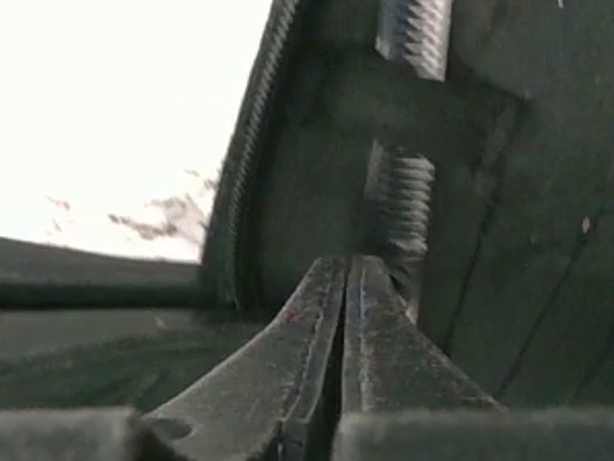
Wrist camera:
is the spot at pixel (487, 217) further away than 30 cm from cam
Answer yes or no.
No.
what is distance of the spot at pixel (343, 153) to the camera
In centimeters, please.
~15 cm.
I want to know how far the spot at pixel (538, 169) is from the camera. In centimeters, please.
~15 cm.
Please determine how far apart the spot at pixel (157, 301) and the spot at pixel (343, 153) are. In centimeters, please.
~5 cm.
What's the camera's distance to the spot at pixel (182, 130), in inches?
~9 in.
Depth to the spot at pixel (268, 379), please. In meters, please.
~0.09 m.
